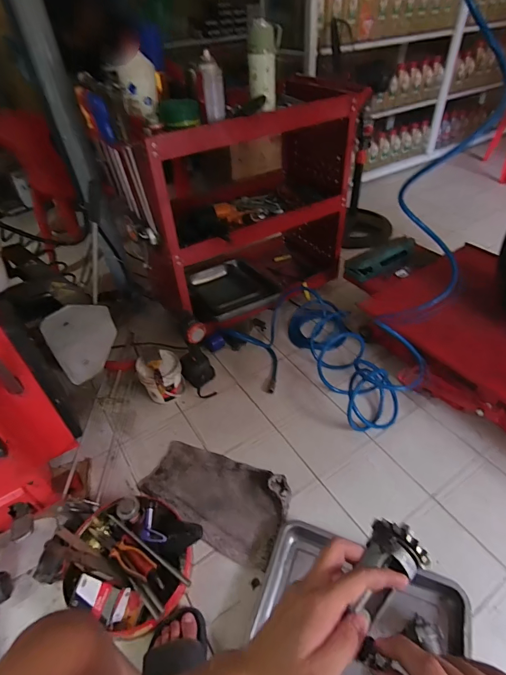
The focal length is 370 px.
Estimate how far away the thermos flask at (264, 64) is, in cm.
93.3
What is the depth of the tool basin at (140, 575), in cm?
80.2
